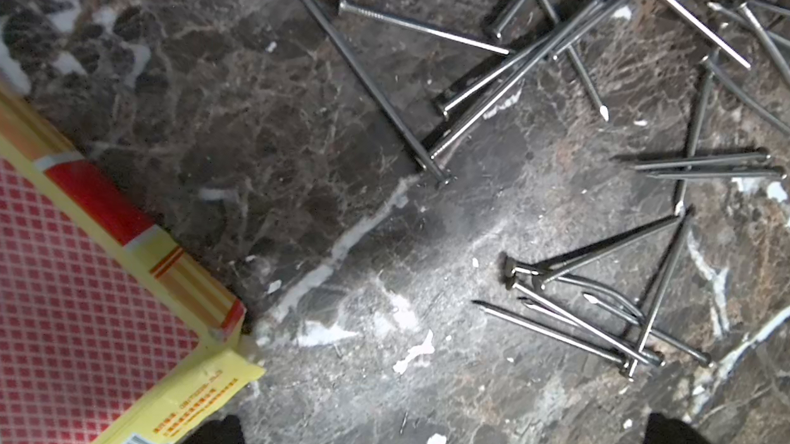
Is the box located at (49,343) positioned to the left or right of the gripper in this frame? left
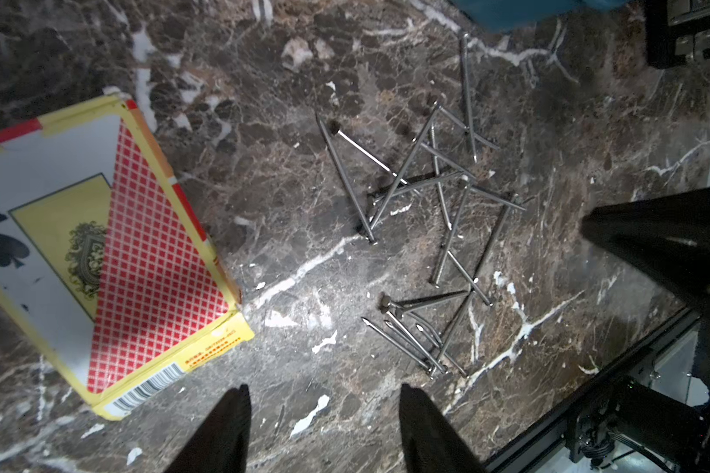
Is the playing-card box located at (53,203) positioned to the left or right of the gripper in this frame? left
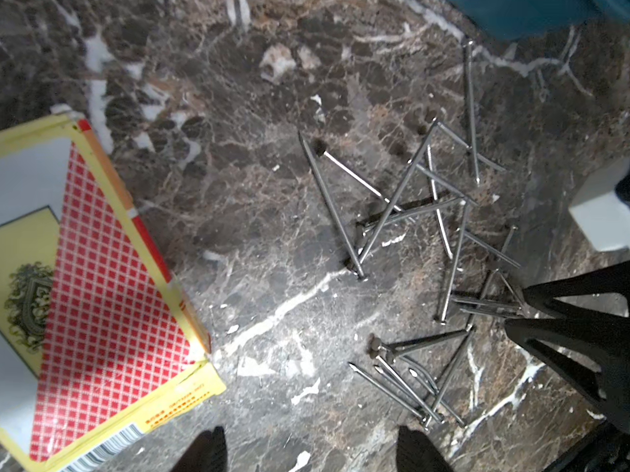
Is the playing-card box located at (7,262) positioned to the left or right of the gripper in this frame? left
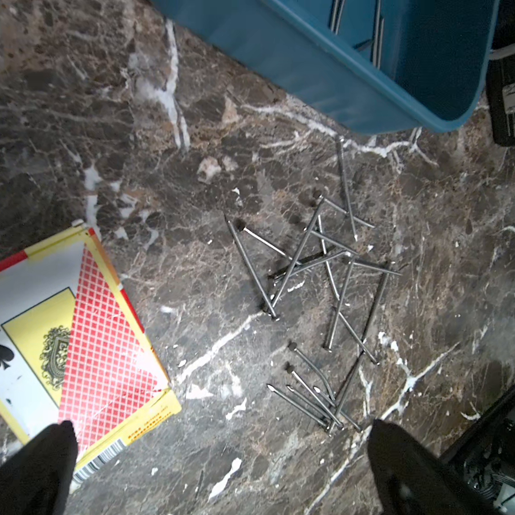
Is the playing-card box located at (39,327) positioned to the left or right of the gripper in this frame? left
